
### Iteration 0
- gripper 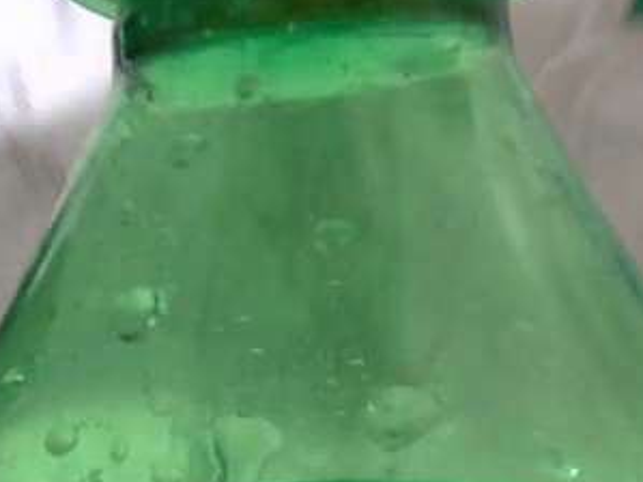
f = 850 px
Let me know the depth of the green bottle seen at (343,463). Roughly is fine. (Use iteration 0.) 60 millimetres.

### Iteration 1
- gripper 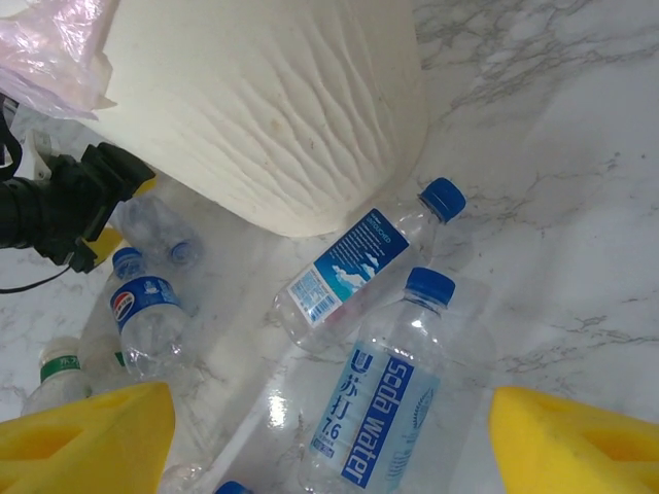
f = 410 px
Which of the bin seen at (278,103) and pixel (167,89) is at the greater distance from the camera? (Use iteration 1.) The bin seen at (278,103).

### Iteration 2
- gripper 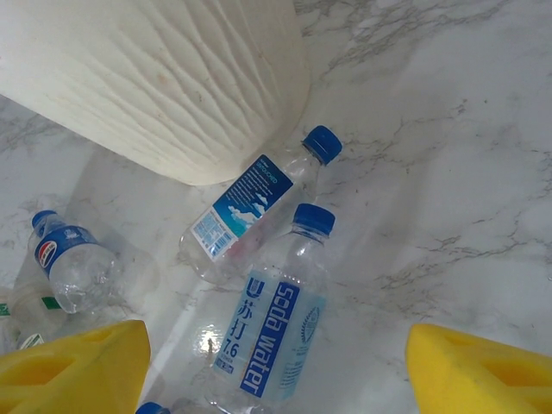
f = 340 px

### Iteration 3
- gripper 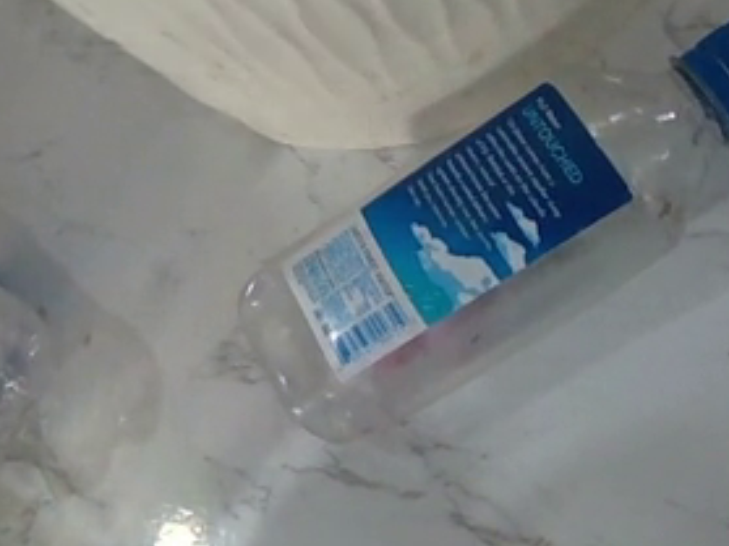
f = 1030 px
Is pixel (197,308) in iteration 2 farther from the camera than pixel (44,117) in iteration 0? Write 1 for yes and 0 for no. 1
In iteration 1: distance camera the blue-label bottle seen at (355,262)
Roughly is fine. 285 millimetres.
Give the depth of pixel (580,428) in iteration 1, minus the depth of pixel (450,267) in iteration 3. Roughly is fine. -204 millimetres.
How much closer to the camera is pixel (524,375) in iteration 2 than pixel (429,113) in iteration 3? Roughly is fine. 257 millimetres.
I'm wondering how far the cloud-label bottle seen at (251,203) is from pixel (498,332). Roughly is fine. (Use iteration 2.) 200 millimetres.
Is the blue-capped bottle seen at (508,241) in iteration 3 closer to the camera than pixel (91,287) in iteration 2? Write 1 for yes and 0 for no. 1
